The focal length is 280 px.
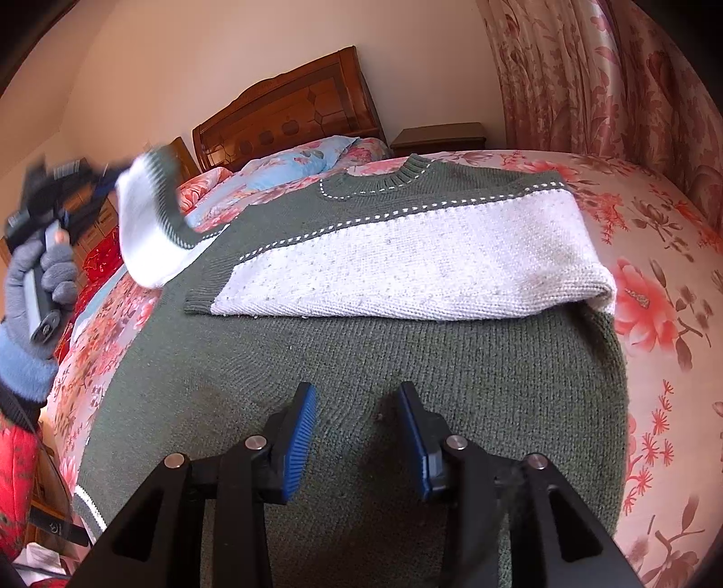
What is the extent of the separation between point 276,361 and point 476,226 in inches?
6.37

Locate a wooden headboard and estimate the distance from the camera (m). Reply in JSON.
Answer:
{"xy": [289, 113], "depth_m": 1.381}

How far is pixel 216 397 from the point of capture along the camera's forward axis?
0.161 metres

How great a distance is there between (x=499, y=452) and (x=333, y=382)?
8.9cm

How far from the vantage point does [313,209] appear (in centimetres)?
30.0

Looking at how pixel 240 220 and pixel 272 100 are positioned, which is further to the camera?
pixel 272 100

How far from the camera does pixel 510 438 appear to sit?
9.4cm

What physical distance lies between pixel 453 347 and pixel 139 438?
24.1 cm

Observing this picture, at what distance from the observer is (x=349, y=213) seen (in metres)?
0.247

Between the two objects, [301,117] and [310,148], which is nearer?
[310,148]

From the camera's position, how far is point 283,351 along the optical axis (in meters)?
0.170

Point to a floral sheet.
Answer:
[669,317]

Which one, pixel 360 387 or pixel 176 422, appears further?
pixel 176 422

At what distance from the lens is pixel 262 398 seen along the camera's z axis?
149mm

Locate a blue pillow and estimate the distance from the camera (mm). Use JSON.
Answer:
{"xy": [294, 168], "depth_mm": 993}

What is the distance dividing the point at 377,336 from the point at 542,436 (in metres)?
0.101

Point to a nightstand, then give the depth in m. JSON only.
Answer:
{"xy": [438, 136], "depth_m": 1.133}

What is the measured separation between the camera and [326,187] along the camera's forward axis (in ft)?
1.073

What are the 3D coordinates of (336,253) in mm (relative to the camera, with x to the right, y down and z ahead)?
(-14, -45, 198)

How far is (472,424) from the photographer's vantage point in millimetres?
104

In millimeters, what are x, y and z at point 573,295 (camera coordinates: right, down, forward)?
(106, -10, 106)
